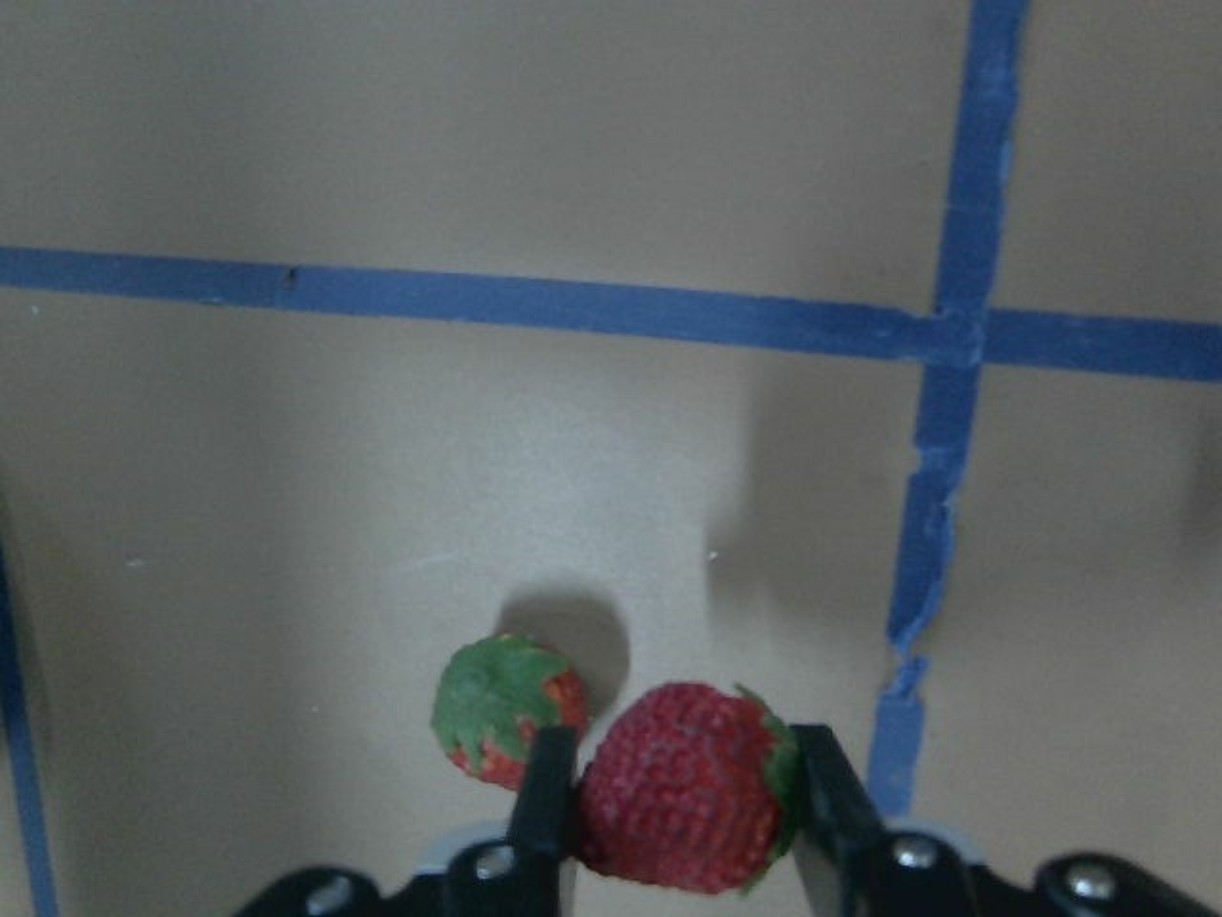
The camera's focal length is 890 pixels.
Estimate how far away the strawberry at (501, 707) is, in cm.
17.5
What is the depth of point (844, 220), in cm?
15.9
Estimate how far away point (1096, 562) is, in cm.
16.2
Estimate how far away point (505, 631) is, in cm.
20.0
